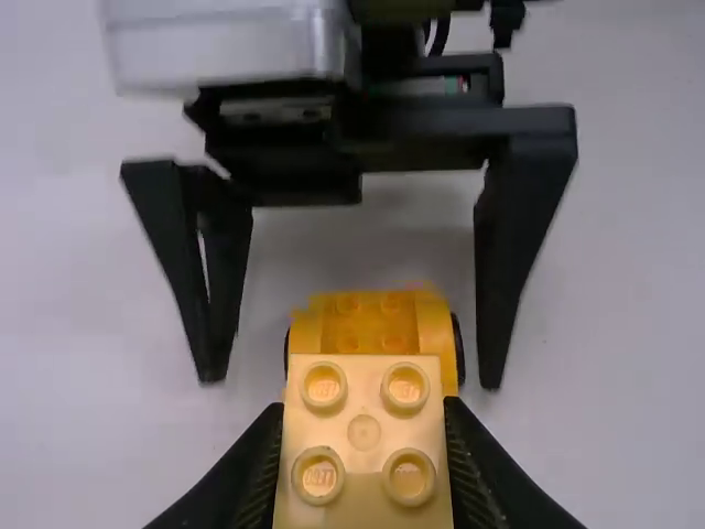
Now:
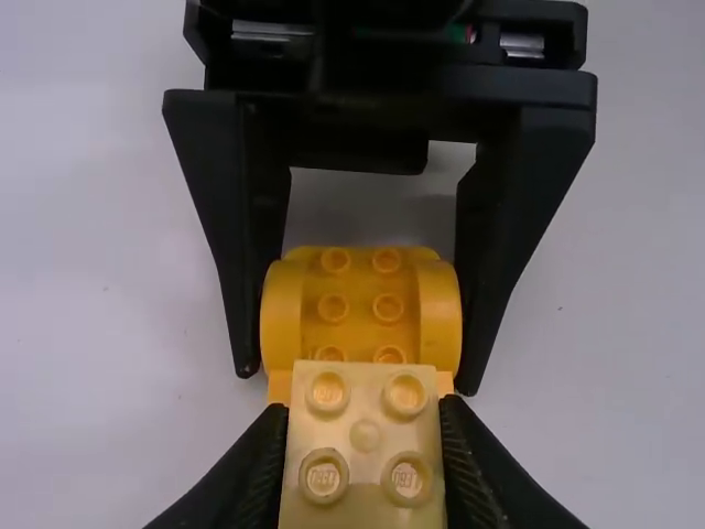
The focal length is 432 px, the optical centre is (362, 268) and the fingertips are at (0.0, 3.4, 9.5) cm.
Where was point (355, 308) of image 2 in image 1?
[366, 342]
